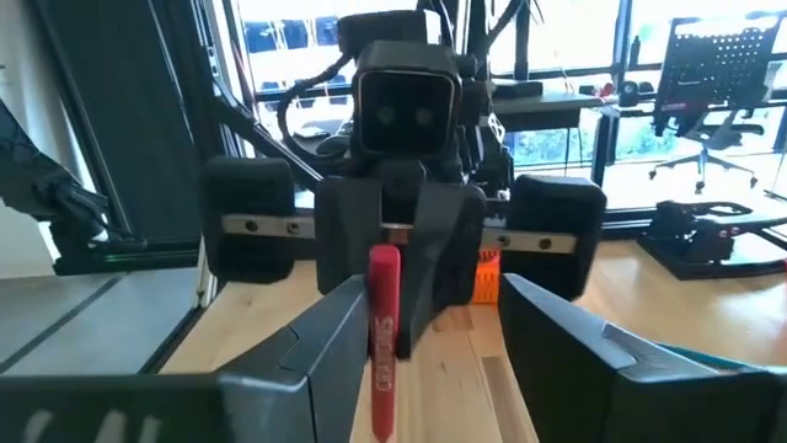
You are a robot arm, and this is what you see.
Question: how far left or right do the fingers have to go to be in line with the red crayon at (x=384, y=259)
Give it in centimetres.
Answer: Left: 1.5cm.

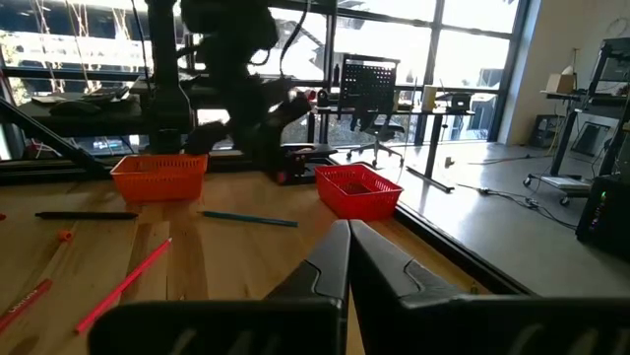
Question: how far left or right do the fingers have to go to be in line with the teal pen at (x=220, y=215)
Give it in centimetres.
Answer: Left: 17.5cm.

